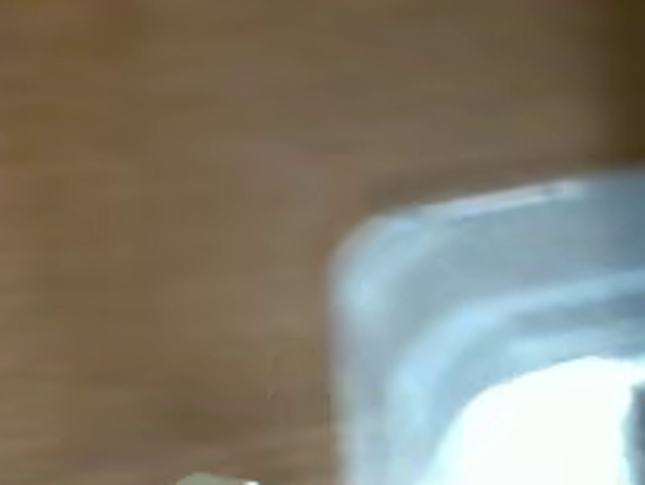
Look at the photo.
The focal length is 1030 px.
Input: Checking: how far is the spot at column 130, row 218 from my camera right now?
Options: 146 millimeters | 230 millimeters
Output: 230 millimeters
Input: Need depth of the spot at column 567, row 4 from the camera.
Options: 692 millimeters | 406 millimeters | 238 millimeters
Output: 238 millimeters
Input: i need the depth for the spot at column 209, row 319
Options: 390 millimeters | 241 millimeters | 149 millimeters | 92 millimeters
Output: 241 millimeters
